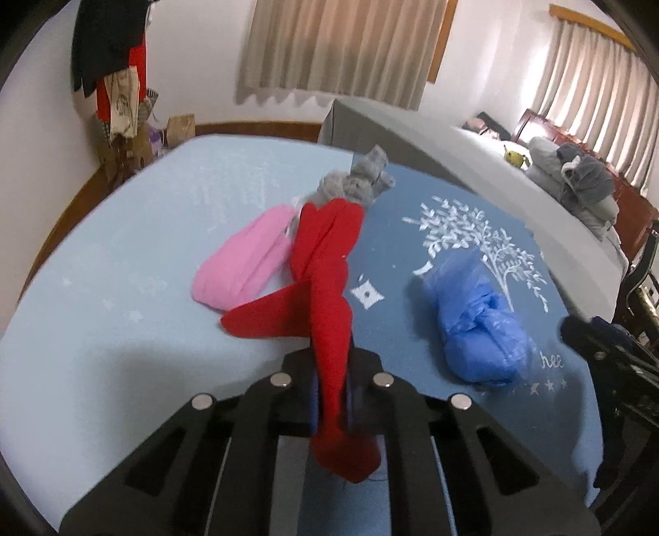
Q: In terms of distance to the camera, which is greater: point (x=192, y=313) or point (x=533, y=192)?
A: Point (x=533, y=192).
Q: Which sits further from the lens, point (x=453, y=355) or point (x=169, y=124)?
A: Point (x=169, y=124).
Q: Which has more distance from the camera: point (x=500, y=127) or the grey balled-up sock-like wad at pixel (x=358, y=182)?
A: Point (x=500, y=127).
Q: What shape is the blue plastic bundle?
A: It is a crumpled, rounded lump.
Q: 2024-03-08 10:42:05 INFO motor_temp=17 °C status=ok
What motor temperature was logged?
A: 17 °C
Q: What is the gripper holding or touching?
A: A red piece of cloth, like a sock.
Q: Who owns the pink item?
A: Can't tell from the photo.
